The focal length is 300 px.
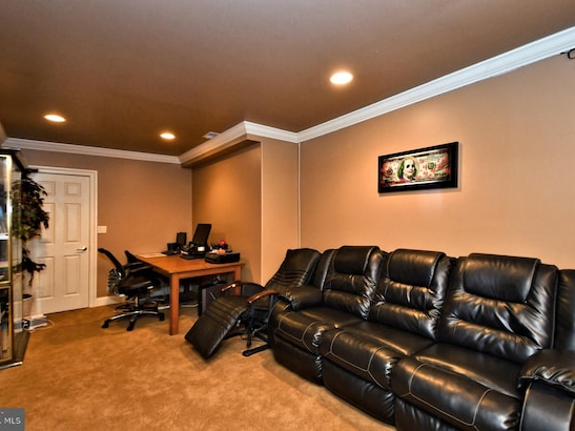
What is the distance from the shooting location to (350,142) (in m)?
3.41

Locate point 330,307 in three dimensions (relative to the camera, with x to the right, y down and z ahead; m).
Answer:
(0.41, 0.88, 2.92)

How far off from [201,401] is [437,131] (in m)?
2.88

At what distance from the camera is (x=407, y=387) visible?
172 cm

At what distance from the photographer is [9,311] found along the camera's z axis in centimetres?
288

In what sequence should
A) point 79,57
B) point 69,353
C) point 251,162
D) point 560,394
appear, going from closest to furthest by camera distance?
point 560,394 → point 79,57 → point 69,353 → point 251,162

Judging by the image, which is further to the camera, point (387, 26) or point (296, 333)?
point (296, 333)

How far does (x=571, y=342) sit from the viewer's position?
5.52 feet

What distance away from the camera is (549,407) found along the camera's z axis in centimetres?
133

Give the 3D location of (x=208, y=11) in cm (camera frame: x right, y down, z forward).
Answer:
(-43, -111, 167)

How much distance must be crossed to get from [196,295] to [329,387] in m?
3.16

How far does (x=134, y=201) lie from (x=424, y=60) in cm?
466

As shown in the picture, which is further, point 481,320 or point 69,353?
point 69,353

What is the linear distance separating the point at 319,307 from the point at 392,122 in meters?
1.95

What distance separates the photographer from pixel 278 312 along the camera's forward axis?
2837 millimetres

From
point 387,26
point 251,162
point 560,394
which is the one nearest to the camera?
point 560,394

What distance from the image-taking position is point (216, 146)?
4259 millimetres

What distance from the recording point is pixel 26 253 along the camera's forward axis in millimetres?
4158

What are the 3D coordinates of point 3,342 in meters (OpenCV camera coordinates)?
(-2.63, 1.17, 2.86)

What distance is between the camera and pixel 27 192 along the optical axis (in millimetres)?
4102

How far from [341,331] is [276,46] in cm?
206

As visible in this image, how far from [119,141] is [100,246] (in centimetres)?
169

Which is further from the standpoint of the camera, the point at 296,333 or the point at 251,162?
the point at 251,162
